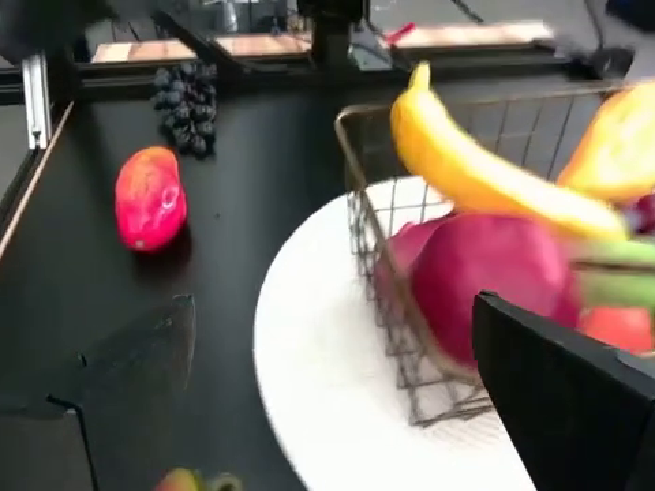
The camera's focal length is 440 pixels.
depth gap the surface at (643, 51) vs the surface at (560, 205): 247.7 cm
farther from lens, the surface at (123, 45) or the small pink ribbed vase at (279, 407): no small pink ribbed vase in this image
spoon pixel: not in the image
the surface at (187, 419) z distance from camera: 28.2 cm
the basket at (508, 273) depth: 19.4 cm
